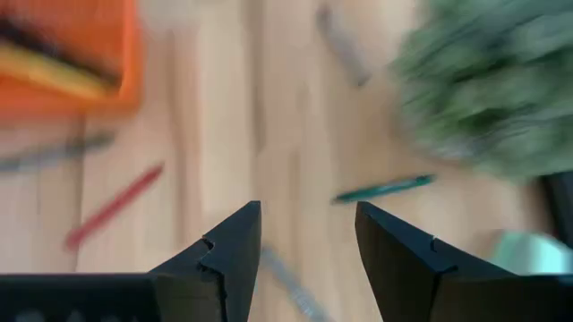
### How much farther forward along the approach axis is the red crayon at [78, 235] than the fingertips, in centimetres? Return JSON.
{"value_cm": 8.9}

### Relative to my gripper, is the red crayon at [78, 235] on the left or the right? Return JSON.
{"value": "left"}

